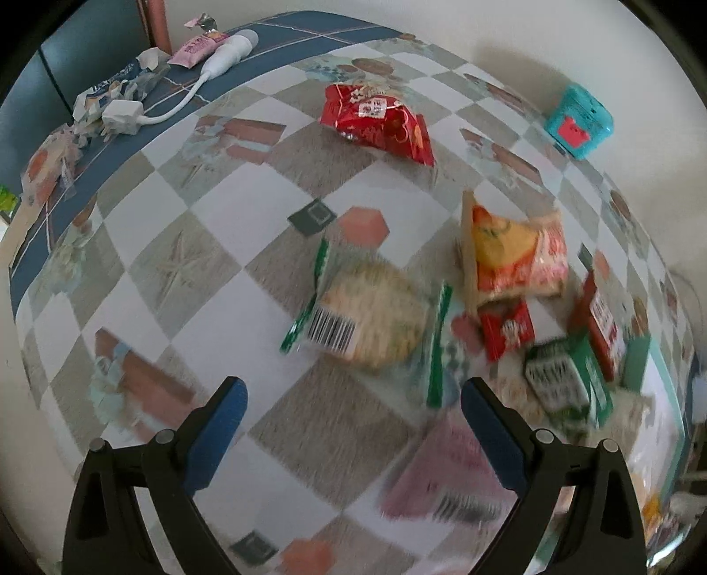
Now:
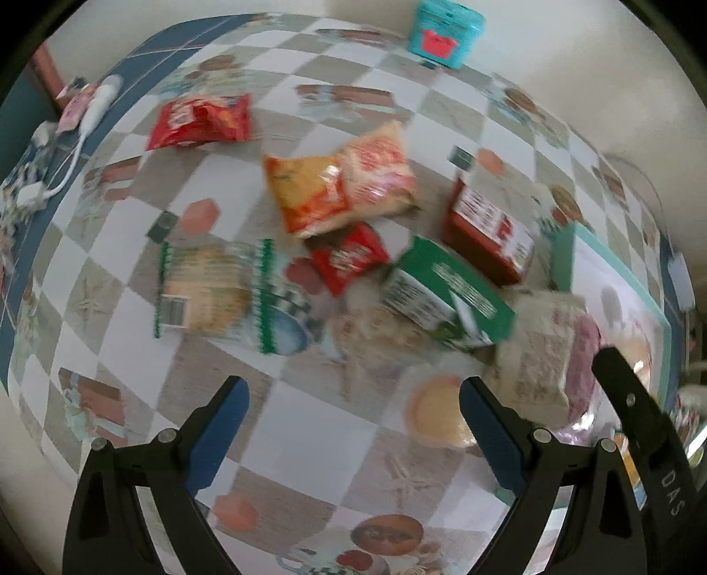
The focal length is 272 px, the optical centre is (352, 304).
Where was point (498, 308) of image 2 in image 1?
[607, 402]
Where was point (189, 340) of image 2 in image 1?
[325, 366]
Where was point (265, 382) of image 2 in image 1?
[405, 433]
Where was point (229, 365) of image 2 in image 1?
[370, 407]
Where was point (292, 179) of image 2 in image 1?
[499, 238]
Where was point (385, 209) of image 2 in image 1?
[543, 291]
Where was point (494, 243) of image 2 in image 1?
[606, 345]
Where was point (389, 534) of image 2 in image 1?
out of view
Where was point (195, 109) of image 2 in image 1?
[390, 107]
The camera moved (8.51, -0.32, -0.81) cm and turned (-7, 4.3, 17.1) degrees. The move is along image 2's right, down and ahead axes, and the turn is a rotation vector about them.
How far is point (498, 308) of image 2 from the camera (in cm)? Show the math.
In image 1: (607, 402)
Lens distortion: too large to triangulate
Depth by eye ≈ 12.9 cm
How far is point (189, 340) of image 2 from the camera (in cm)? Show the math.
In image 1: (325, 366)
Lens distortion: too large to triangulate
Depth by eye ≈ 14.6 cm
